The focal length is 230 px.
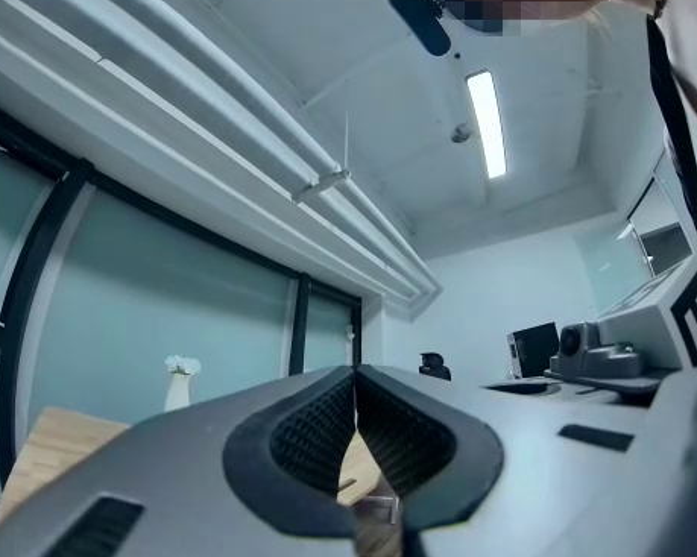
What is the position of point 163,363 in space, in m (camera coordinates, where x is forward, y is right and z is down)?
(0.998, -0.973, 0.481)

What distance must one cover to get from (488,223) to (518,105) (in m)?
1.640

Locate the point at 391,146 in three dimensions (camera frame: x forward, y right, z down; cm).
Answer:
(227.2, 48.7, -147.7)

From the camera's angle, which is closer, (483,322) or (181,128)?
(181,128)

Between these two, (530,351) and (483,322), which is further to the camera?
(483,322)

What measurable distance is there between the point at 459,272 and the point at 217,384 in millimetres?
2984

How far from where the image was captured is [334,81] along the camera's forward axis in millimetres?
1484

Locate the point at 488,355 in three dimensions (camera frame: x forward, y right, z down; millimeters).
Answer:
(2460, 1652, 961)

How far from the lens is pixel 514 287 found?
250.1 centimetres

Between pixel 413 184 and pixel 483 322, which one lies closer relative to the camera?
pixel 483 322

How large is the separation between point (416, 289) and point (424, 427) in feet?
10.116

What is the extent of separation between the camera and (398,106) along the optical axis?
182.0 cm

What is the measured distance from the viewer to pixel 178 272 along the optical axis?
114.7 centimetres

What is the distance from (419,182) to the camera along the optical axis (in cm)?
279.9

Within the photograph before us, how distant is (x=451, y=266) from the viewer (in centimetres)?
307.2

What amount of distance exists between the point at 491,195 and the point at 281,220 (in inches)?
124.45

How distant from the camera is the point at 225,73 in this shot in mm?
583

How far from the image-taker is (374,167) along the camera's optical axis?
8.400 ft

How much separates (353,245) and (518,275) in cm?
220.1

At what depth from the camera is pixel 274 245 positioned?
1.449m

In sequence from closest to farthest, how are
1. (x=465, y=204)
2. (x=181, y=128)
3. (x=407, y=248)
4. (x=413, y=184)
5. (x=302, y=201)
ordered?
(x=181, y=128), (x=302, y=201), (x=407, y=248), (x=413, y=184), (x=465, y=204)

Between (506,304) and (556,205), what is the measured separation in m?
1.575

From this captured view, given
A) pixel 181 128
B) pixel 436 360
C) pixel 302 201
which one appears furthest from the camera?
pixel 436 360
